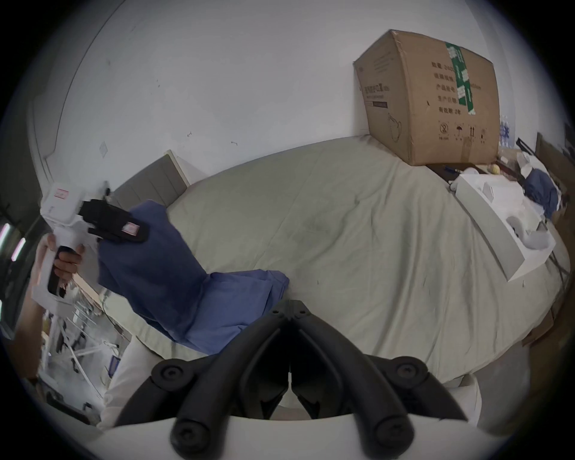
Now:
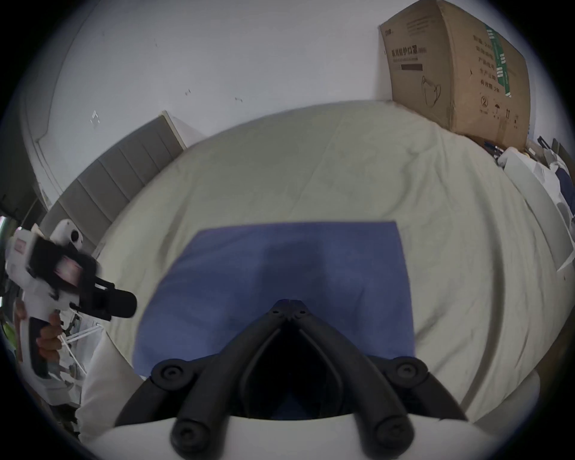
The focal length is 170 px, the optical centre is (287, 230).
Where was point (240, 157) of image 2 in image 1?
[235, 206]
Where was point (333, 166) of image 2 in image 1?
[295, 218]
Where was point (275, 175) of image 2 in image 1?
[257, 226]
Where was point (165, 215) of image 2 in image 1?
hidden
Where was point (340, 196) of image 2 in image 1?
[293, 243]
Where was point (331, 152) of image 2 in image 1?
[297, 205]
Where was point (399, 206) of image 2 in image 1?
[328, 248]
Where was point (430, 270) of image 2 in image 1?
[336, 289]
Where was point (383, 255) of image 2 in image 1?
[306, 281]
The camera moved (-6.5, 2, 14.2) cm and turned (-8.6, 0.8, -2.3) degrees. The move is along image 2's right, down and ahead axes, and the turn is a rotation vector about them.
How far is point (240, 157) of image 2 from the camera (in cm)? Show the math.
Same point in image 1: (235, 206)
Lens distortion: too large to triangulate
Estimated depth ≈ 43.9 cm
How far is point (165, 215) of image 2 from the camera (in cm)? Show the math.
Same point in image 1: hidden, so can't triangulate
Estimated depth ≈ 34.6 cm
